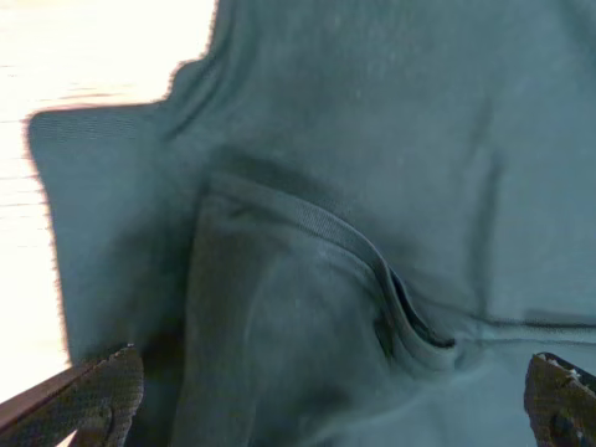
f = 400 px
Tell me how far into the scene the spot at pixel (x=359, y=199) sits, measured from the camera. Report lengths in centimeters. 22
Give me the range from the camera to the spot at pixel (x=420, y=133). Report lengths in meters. 0.21
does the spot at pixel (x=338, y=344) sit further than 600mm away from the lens no
